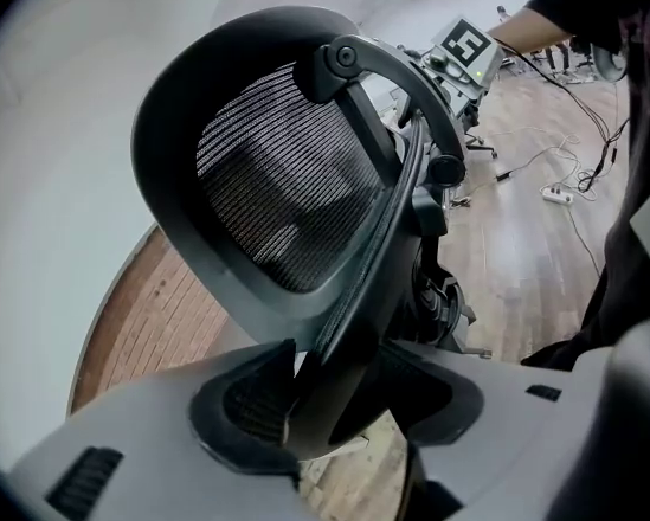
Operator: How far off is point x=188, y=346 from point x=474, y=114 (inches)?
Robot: It comes to 118.0 inches.
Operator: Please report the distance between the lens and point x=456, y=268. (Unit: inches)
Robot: Looks like 40.0 inches.
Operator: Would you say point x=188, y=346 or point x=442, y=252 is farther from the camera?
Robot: The more distant is point x=442, y=252.
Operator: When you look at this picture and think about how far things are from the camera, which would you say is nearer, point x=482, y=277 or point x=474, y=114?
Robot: Pretty sure it's point x=482, y=277.
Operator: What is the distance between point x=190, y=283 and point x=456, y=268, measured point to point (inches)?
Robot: It's about 68.0 inches.
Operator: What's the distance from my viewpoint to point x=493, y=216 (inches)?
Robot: Depth: 38.5 inches.
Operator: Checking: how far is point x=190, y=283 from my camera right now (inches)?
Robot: Roughly 39.2 inches from the viewpoint.
